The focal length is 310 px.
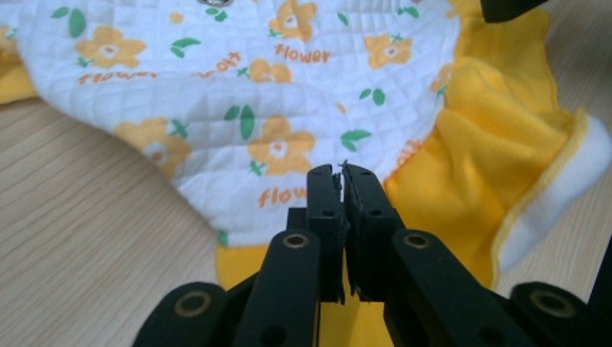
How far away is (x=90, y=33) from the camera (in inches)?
6.01

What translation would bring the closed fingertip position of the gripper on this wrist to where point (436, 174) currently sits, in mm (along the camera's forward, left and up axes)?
(16, -45, 7)

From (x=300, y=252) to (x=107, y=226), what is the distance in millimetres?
103

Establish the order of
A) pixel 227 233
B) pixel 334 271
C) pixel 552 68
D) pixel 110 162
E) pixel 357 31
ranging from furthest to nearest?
pixel 552 68 → pixel 357 31 → pixel 110 162 → pixel 227 233 → pixel 334 271

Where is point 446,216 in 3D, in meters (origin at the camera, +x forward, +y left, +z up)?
(0.116, -0.052, -0.016)

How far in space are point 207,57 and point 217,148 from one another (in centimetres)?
6.5

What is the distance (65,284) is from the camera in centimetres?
11.8

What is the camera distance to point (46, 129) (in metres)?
0.145

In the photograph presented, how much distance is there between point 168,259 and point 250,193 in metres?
0.045

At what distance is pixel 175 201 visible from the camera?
0.137m

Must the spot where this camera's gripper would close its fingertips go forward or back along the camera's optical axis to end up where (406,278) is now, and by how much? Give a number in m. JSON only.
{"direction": "back", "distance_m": 0.053}

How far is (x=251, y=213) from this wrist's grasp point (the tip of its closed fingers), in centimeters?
3.0

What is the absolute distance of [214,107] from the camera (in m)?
0.124

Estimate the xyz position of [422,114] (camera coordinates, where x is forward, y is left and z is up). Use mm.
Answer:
(155, -57, 29)

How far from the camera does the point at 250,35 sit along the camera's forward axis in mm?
169

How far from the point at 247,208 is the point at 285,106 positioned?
1.82 inches

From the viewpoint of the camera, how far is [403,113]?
6.03 inches

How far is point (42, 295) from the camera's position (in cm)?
11.6

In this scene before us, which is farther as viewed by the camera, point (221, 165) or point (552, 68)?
point (552, 68)

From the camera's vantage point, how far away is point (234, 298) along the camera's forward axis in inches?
2.42

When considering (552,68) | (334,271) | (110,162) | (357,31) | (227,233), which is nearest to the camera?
(334,271)

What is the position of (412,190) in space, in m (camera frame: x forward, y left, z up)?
(0.131, -0.044, -0.007)

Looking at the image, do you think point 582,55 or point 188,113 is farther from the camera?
point 582,55

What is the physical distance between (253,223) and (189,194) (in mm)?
31

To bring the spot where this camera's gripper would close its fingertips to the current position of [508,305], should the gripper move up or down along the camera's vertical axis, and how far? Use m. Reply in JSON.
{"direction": "down", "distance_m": 0.017}

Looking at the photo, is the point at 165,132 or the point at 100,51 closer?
the point at 165,132

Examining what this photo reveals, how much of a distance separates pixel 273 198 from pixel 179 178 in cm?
3.9
